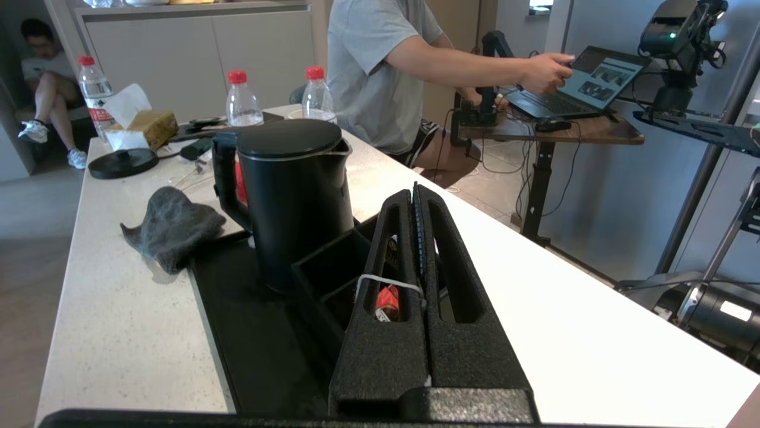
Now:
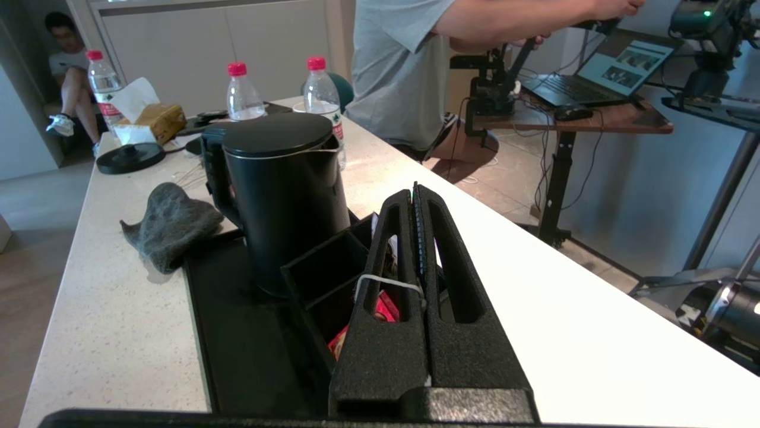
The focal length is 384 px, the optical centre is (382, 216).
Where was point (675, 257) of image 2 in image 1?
[647, 261]
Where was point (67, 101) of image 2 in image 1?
[42, 107]
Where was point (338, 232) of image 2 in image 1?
[345, 231]
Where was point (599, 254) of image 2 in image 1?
[576, 260]
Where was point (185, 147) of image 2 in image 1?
[179, 153]
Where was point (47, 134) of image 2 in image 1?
[18, 141]
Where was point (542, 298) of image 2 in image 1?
[535, 292]
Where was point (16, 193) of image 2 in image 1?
out of view
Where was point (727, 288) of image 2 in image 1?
[695, 288]
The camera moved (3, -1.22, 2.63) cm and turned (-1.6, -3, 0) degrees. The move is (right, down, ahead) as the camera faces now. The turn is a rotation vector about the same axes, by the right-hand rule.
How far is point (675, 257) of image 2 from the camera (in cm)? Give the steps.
Same point in image 1: (647, 261)
Lens distortion: small
With the camera's turn undone = (647, 261) rotated by (1.6, 3, 0) degrees = (677, 252)
Parallax in y = 252 − 257 = -5 px, too small to triangulate
Depth by eye ≈ 139.9 cm
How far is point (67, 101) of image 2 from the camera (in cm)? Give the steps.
Same point in image 1: (42, 107)
Lens distortion: small
With the camera's turn undone = (42, 107) rotated by (1.6, 3, 0) degrees = (74, 100)
Parallax in x = 74 − 67 = 7 px, too small to triangulate
Depth by eye ≈ 297.5 cm
